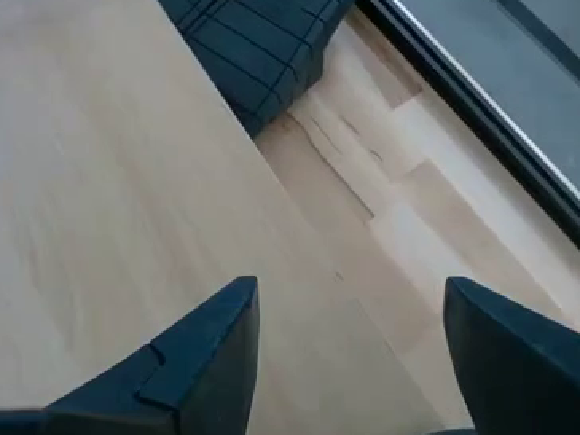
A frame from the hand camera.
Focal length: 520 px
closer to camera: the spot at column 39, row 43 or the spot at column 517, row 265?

It looks like the spot at column 39, row 43 is nearer.

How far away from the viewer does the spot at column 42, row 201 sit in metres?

Close to 0.239 meters.

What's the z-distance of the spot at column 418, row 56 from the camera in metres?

Around 0.462 meters.

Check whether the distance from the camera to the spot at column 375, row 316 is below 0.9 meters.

Yes.

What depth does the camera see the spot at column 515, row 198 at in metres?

It's about 0.434 meters away.

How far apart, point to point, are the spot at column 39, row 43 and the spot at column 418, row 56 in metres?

roughly 0.317 meters

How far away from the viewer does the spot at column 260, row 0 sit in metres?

Estimated at 0.405 meters.

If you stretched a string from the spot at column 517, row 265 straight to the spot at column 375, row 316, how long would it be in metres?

roughly 0.128 meters

